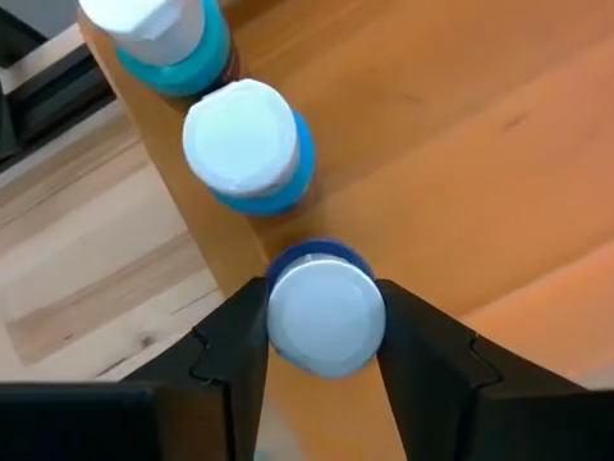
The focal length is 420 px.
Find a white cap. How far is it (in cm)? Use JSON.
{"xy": [242, 149], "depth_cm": 9.0}
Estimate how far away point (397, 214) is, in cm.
18.6
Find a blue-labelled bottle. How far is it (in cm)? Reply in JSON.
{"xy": [175, 50], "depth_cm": 10.6}
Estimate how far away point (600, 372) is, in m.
0.176
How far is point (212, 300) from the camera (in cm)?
19.6
